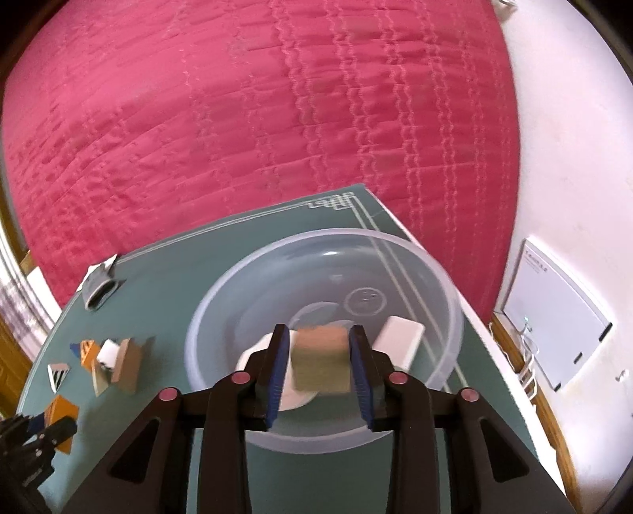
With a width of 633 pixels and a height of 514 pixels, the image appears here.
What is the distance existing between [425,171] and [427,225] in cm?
13.3

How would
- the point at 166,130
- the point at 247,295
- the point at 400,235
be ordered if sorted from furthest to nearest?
the point at 166,130 > the point at 400,235 > the point at 247,295

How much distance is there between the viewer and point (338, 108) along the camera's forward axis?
39.1cm

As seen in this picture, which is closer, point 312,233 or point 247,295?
point 247,295

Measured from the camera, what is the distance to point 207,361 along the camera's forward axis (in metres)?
0.172

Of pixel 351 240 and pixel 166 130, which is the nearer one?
pixel 351 240

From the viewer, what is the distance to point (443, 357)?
0.124 meters

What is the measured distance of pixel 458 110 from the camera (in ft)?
1.267

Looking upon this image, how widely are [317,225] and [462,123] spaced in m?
0.417

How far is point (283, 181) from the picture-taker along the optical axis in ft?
1.523

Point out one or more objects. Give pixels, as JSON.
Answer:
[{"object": "clear bowl", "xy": [439, 277]}]

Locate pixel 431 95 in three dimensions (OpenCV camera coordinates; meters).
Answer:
(0.237, -0.357, 0.372)

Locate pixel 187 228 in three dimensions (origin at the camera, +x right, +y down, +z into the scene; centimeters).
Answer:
(-29.1, -8.8, 48.6)

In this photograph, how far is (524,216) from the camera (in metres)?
0.526

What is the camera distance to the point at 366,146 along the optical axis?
43.6cm

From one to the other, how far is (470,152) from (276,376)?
0.600m

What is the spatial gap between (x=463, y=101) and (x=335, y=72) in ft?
0.956

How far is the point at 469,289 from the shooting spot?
670 millimetres
